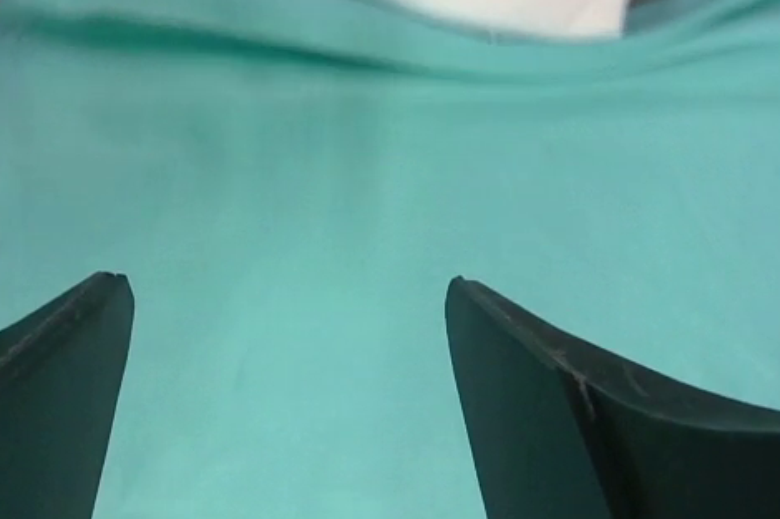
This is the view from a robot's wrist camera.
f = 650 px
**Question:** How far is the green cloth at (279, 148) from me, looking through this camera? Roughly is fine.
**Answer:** approx. 25 cm

